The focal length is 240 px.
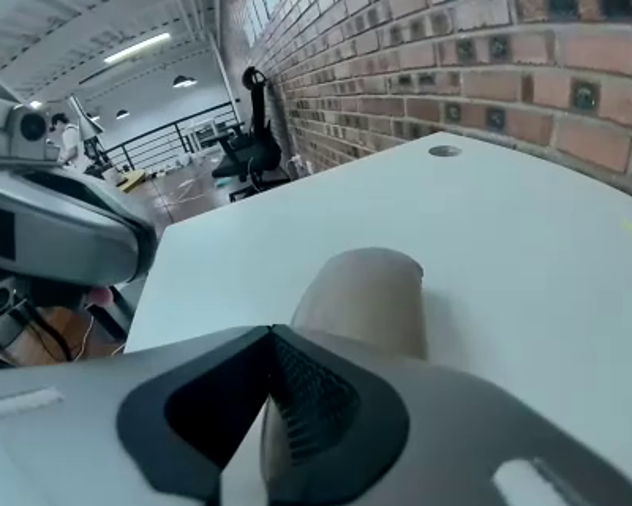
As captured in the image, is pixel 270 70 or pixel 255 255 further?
pixel 270 70

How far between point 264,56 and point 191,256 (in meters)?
1.825

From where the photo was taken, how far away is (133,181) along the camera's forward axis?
90.4 cm

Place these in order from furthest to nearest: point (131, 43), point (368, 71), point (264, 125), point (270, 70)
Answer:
point (131, 43)
point (264, 125)
point (270, 70)
point (368, 71)

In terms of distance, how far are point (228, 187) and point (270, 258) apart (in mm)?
2651

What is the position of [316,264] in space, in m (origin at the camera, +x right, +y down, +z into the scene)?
(0.001, 0.012, 0.240)

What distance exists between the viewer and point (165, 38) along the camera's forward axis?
2450mm

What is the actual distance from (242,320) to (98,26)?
4.632 metres

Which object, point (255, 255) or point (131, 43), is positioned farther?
point (131, 43)

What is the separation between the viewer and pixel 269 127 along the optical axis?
1746 millimetres

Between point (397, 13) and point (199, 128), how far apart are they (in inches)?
155.18

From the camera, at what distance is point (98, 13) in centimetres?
141.5

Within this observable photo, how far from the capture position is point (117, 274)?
7.2 cm

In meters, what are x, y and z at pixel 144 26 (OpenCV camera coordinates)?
(-2.566, -3.487, 2.098)

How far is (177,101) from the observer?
316.8 cm

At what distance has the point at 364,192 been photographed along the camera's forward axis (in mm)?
329

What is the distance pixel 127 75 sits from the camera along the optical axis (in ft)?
8.624
